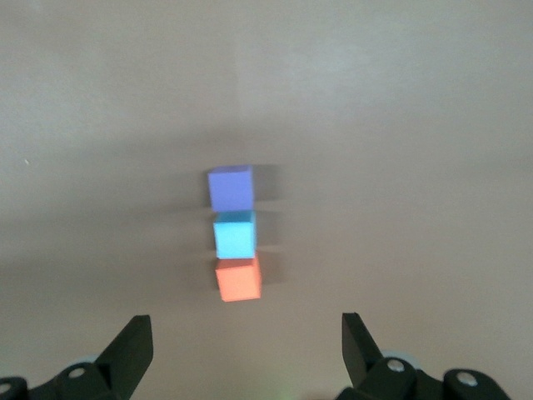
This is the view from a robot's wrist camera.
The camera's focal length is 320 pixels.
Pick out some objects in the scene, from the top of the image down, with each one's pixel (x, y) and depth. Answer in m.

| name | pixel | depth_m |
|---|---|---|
| purple cube | [231, 187] | 0.487 |
| light blue cube | [235, 232] | 0.515 |
| orange cube | [238, 279] | 0.535 |

